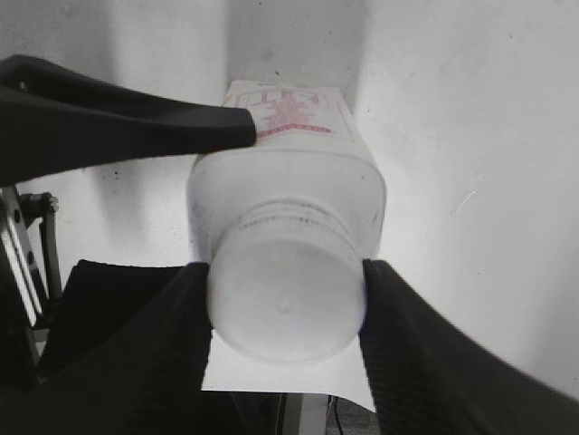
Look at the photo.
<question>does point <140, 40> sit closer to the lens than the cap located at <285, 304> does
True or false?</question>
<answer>False</answer>
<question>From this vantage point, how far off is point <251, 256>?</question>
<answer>Approx. 9.7 cm</answer>
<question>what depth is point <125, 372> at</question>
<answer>Approx. 7.1 cm</answer>
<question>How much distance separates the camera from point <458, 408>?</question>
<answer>Approx. 6.1 cm</answer>
